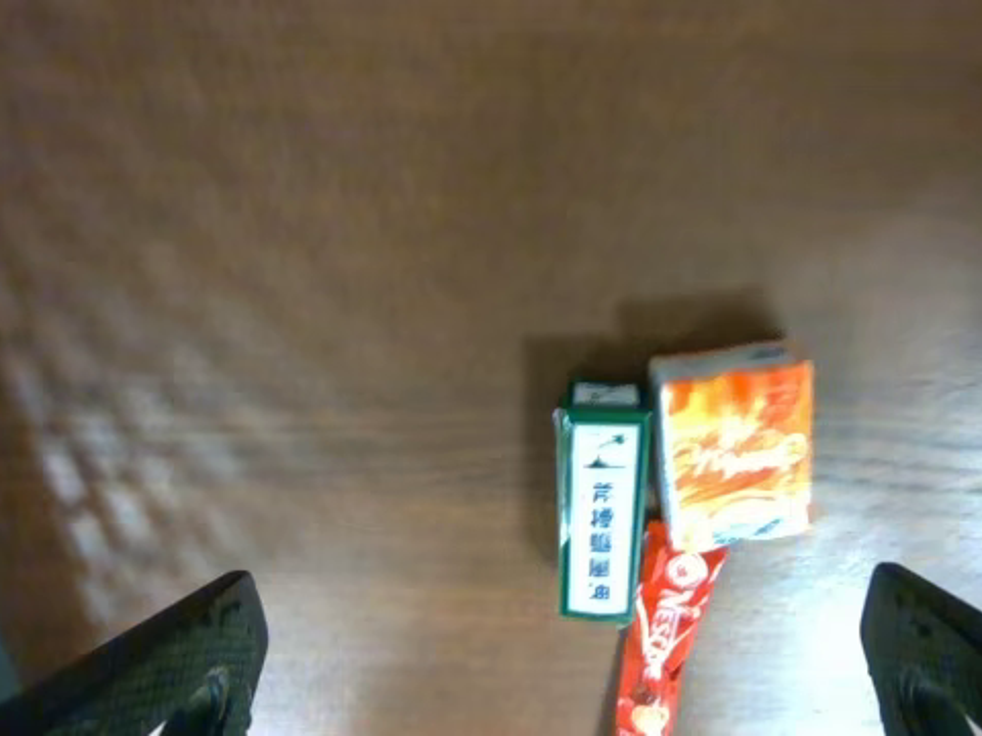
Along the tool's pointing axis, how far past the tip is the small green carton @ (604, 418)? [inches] About 5.2in
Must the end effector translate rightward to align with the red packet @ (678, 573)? Yes
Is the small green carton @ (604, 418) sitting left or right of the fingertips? Right
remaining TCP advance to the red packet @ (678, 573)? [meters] About 0.145m
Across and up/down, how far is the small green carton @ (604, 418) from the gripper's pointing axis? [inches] Right: 0.5in; down: 1.8in
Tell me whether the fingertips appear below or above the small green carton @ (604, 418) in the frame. Below
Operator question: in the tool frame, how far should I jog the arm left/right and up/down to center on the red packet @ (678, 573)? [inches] Right: 1.9in; down: 5.1in
